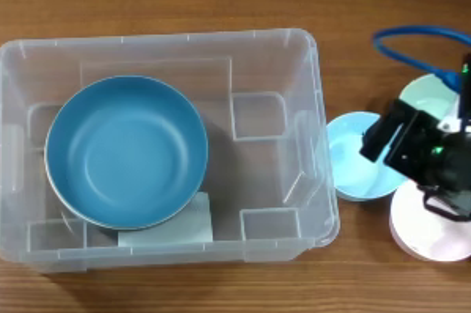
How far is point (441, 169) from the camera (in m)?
0.679
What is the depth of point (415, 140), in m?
0.728
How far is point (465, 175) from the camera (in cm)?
58.3
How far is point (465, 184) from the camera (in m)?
0.582
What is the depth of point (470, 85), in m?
0.633
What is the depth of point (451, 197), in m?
0.739
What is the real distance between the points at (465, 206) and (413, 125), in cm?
10.3
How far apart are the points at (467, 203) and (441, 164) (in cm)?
8.1
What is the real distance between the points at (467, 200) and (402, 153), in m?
0.087
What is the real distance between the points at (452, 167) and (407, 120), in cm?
9.8
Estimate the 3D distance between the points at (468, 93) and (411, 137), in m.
0.098
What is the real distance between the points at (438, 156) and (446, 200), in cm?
7.4
